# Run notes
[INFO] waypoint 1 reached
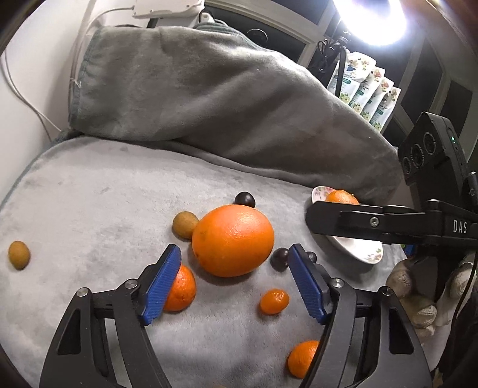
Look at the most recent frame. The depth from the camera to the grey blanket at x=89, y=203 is 16 centimetres.
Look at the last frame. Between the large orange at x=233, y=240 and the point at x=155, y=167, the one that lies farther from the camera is the point at x=155, y=167.
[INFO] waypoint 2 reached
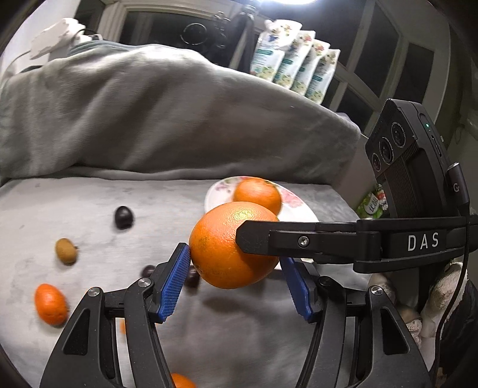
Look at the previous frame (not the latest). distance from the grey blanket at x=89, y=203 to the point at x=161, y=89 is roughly 18 centimetres
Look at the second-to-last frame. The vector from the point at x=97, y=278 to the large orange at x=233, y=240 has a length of 12 centimetres.
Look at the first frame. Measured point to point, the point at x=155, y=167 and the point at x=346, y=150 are 36 centimetres apart.
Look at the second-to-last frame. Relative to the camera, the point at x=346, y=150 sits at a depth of 33 centimetres.
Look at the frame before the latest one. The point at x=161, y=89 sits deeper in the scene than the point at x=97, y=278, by 11 centimetres.
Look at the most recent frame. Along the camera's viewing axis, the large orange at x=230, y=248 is 11 centimetres out.
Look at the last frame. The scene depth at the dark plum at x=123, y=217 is 19 centimetres.
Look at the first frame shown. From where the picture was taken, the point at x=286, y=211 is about 28 centimetres away.
